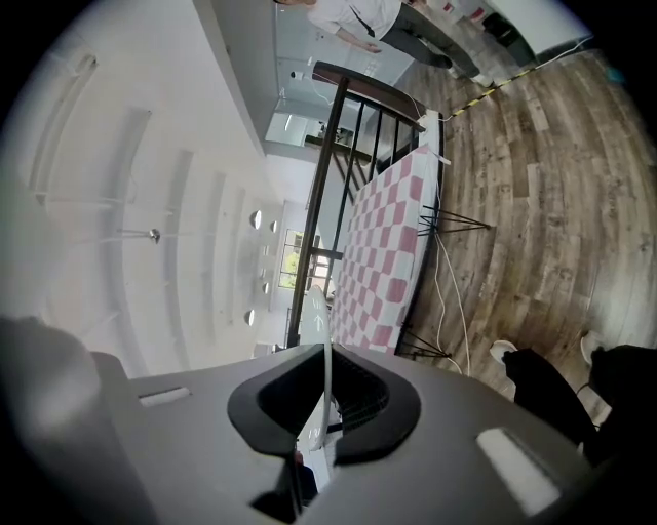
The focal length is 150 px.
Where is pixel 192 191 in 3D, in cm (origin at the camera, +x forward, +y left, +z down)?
(257.8, 302.7, -162.0)

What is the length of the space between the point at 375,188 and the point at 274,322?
7015 millimetres

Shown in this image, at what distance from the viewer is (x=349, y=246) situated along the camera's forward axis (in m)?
0.966

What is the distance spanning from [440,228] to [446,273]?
0.363 metres

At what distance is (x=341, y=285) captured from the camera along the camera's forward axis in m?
0.992

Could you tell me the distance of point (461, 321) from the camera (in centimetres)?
79.7

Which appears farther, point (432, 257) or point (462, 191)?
point (432, 257)

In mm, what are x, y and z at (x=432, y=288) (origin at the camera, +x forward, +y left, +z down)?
(1099, -825, 195)

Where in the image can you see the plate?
(314, 318)

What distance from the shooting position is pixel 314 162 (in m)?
3.221

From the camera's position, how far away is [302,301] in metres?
1.121

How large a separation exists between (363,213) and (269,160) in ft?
11.941

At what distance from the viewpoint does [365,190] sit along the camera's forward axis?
0.821m

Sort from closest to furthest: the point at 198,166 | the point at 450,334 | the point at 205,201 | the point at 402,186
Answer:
the point at 402,186, the point at 450,334, the point at 198,166, the point at 205,201

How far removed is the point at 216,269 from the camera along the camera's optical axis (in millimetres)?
4134

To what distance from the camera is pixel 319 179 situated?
1010 mm

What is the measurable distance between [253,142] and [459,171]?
3026 millimetres

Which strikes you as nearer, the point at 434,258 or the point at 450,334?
the point at 450,334

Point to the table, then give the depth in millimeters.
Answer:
(386,256), 545 millimeters
